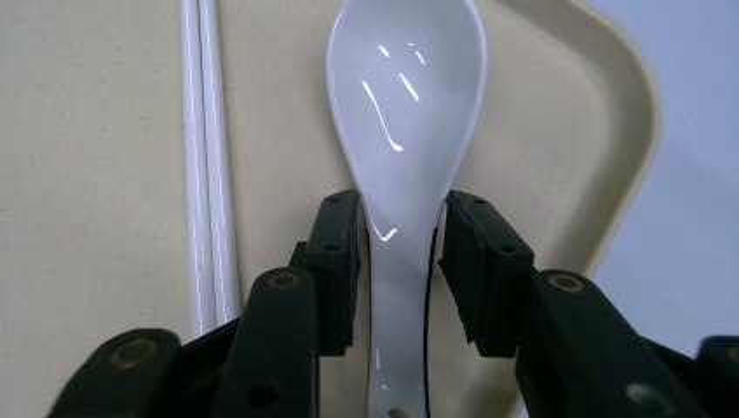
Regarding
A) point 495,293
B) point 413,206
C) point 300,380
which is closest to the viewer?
point 300,380

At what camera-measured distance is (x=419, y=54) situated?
144 millimetres

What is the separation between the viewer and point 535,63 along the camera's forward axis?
0.163m

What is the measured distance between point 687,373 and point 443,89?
111mm

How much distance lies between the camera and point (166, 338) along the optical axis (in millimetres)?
61

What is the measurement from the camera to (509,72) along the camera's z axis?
0.161m

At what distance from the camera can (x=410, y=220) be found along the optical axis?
13.4 centimetres

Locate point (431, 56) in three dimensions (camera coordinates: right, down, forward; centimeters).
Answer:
(2.4, -5.9, 14.4)

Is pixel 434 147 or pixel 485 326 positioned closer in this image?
pixel 485 326

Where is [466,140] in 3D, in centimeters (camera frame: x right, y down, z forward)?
(3.8, -2.7, 14.4)

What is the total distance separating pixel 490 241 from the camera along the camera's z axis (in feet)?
0.268

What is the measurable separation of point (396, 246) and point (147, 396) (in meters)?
0.091

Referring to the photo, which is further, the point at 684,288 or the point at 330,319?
the point at 684,288

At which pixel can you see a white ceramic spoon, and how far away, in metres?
(405, 131), 0.141 metres

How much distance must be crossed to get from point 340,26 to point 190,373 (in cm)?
12.7

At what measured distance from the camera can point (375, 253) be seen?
131mm

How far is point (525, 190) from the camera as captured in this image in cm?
15.8

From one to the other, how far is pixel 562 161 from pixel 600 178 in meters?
0.018
